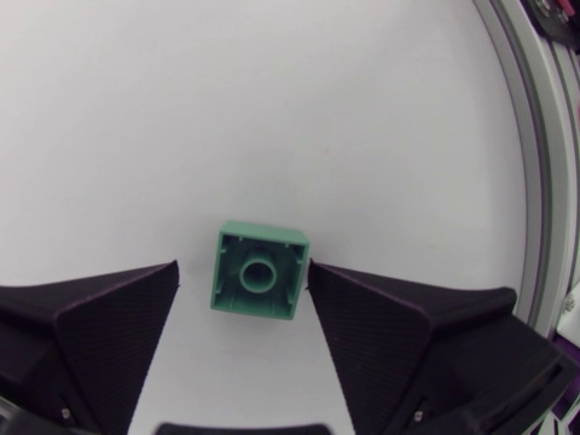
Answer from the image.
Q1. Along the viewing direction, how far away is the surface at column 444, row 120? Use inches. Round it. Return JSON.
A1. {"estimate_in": 5}

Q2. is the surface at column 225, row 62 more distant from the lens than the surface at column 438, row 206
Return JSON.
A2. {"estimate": false}

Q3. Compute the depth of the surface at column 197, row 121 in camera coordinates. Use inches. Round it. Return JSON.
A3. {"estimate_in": 4}

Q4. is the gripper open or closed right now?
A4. The gripper is open.

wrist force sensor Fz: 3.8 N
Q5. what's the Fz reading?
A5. 3.8 N

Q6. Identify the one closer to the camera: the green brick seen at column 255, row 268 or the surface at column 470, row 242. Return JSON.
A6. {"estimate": "green brick seen at column 255, row 268"}

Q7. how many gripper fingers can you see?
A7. Two fingers

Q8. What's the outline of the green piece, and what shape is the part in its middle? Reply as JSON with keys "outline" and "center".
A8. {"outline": "square", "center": "round tube"}

